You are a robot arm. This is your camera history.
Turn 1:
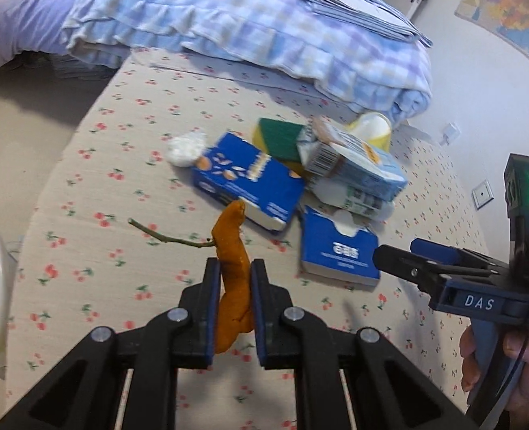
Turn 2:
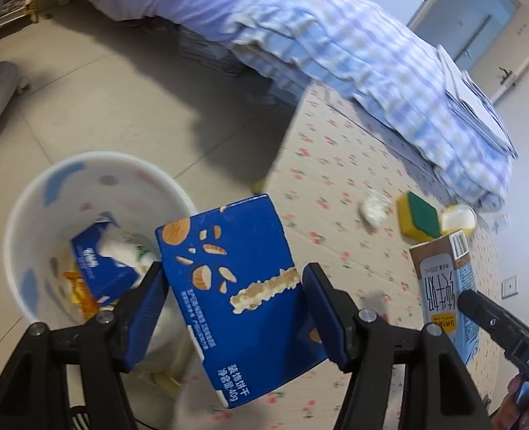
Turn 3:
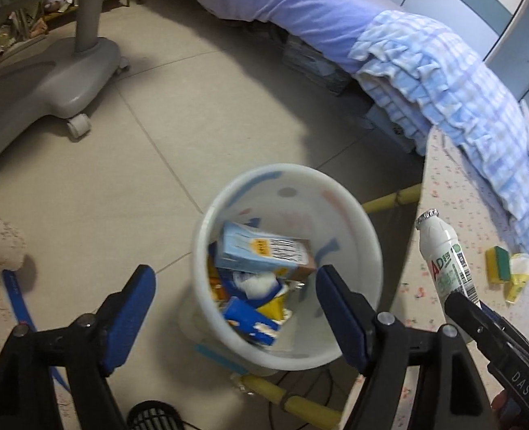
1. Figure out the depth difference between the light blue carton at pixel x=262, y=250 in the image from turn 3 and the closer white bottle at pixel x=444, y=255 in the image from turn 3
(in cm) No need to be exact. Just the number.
13
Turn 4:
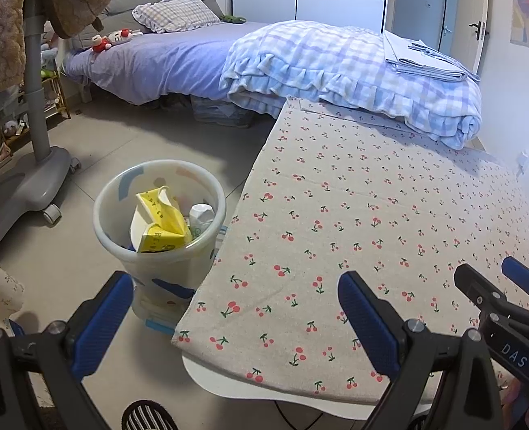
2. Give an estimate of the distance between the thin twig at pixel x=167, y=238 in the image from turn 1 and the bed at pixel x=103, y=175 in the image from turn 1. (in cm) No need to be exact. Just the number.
8
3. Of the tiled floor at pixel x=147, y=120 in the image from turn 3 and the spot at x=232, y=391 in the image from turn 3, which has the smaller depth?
spot at x=232, y=391 in the image from turn 3
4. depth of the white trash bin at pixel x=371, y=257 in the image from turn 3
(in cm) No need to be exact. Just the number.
24
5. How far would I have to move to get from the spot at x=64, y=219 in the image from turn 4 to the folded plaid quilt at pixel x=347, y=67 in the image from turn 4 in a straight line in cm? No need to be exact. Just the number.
94
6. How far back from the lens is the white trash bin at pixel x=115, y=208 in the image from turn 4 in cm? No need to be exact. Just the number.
33
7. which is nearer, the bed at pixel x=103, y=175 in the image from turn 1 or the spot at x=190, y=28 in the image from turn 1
bed at pixel x=103, y=175 in the image from turn 1
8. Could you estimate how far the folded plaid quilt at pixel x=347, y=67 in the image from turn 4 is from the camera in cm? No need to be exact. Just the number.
49
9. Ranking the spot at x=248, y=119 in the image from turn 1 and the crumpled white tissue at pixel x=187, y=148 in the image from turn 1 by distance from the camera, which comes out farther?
spot at x=248, y=119 in the image from turn 1
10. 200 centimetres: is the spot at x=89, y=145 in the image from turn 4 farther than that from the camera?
No
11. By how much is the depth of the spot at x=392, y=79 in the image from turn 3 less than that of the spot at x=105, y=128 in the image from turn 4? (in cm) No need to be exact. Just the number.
64
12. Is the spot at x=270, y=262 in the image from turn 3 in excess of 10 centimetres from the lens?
Yes
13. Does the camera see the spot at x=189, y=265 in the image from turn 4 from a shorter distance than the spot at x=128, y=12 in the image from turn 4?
Yes
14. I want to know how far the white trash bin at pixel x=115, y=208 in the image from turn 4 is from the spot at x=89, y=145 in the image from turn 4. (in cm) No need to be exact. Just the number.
89
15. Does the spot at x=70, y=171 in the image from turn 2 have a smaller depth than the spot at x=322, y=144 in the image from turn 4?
Yes
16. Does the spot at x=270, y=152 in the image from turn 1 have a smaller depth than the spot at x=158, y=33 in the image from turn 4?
Yes
